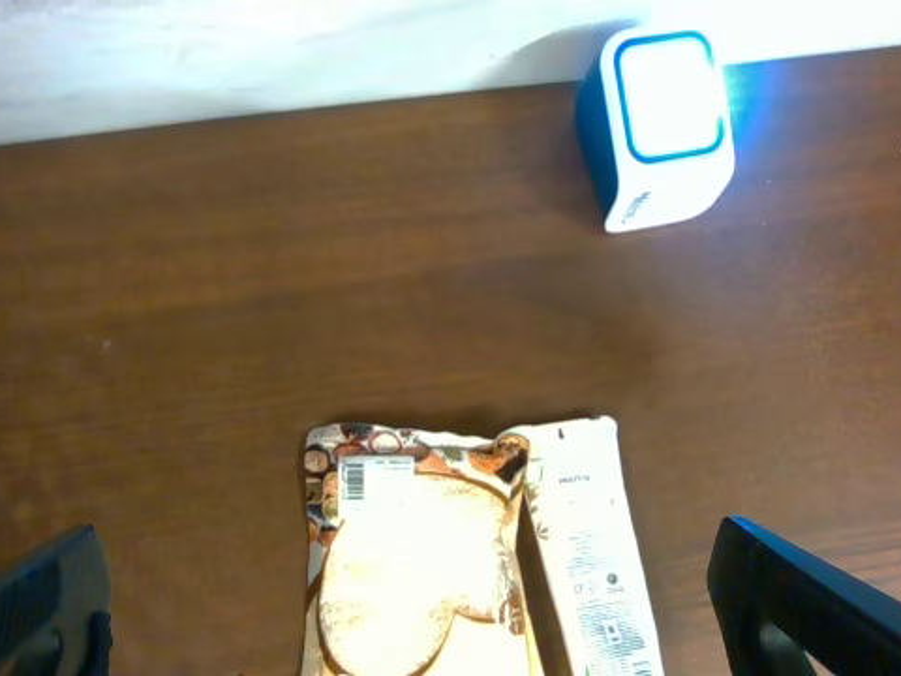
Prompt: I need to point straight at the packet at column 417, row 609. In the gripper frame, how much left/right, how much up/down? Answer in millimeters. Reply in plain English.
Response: Go 3 millimetres to the right and 240 millimetres down.

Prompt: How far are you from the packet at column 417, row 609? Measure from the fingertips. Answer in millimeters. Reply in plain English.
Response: approx 306 millimetres

